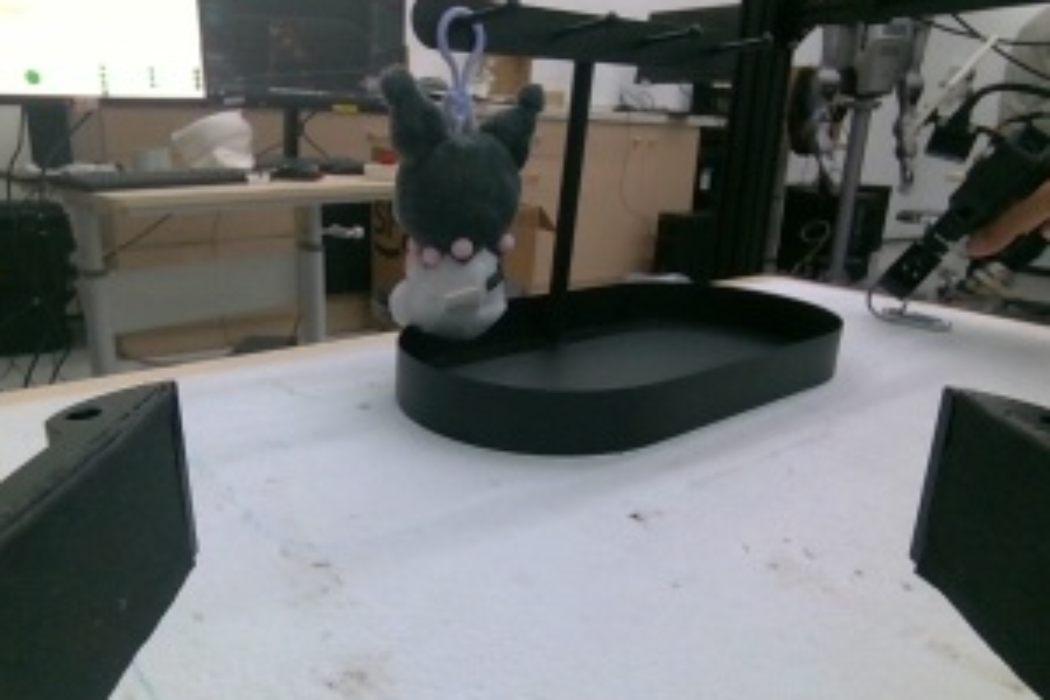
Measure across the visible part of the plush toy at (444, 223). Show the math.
Actual size ~ 10.5 cm
Endpoints: (431, 331), (458, 119)
Size in pixels = sqrt((458 - 431)**2 + (331 - 119)**2) = 214 px
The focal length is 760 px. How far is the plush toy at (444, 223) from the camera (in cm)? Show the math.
Distance = focal length * actual size / size in pixels = 760 * 10.5 / 214 = 37.3 cm
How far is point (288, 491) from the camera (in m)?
0.290
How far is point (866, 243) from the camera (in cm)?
373.9
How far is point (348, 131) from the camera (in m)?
2.146
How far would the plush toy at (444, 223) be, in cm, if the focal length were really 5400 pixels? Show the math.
Distance = focal length * actual size / size in pixels = 5400 * 10.5 / 214 = 265.0 cm
